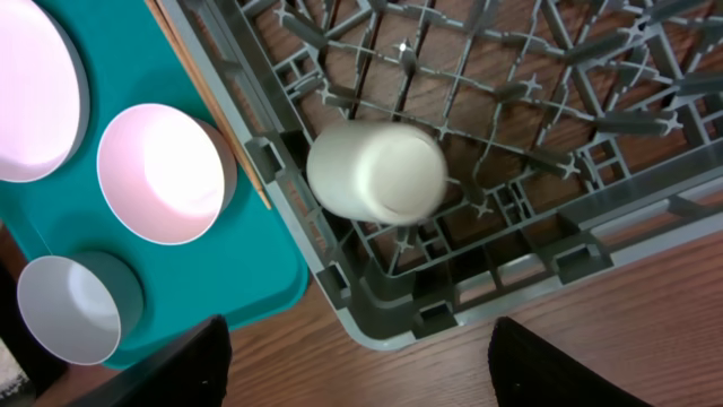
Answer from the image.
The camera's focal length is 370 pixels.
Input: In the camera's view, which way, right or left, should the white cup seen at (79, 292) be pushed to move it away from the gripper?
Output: left
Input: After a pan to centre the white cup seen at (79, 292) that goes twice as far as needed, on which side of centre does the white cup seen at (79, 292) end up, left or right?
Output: right
